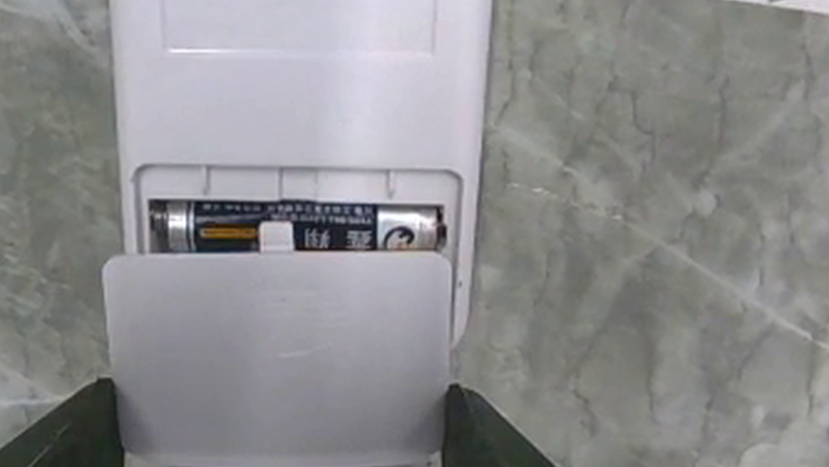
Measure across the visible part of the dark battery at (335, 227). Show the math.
Real size ≈ 4.5 cm
Endpoints: (152, 227), (443, 227)
Size in pixels = 443 - 152 = 291 px
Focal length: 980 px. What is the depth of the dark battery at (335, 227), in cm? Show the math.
Depth = focal length · real size / size in pixels = 980 · 4.5 / 291 = 15.2 cm
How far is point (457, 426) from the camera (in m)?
0.131
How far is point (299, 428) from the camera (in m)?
0.142
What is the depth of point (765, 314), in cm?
16.9
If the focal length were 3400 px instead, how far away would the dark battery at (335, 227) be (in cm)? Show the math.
Depth = focal length · real size / size in pixels = 3400 · 4.5 / 291 = 52.6 cm
